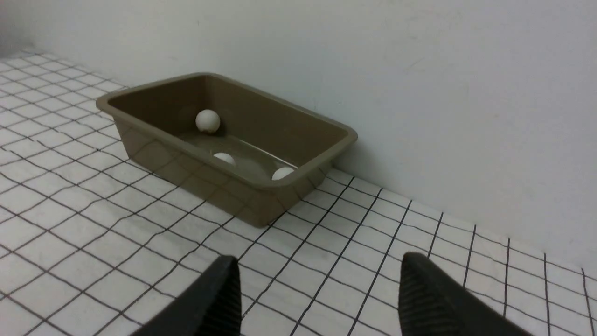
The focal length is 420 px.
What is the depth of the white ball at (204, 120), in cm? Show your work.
True span ≈ 3.8 cm
Endpoints: (196, 118), (219, 124)
Apparent span = √((219 − 196)² + (124 − 118)²) = 24 px
Depth = focal length × true span / apparent span = 420 × 3.8 / 24 = 66.5 cm
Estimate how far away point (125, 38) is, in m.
0.803
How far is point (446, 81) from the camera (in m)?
0.557
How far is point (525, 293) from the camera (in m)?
0.505
